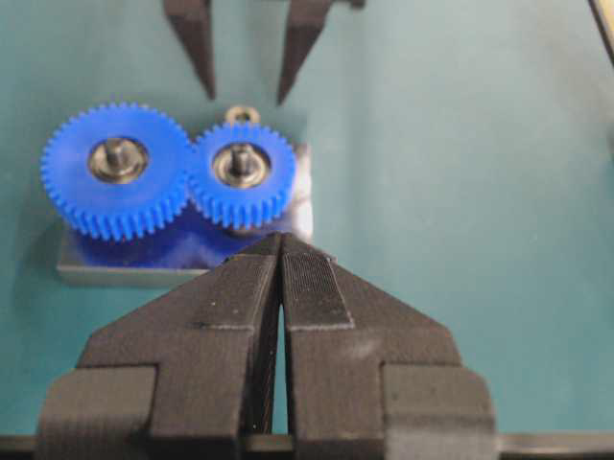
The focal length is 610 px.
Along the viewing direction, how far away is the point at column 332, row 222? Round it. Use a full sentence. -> The camera sees the point at column 332, row 222 at a depth of 42cm.
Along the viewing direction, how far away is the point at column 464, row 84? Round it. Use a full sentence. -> The camera sees the point at column 464, row 84 at a depth of 50cm.
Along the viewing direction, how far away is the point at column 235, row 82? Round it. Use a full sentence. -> The camera sees the point at column 235, row 82 at a depth of 48cm.
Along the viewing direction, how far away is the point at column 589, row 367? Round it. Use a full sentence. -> The camera sees the point at column 589, row 367 at a depth of 38cm.
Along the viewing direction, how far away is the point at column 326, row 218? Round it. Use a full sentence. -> The camera sees the point at column 326, row 218 at a depth of 42cm.
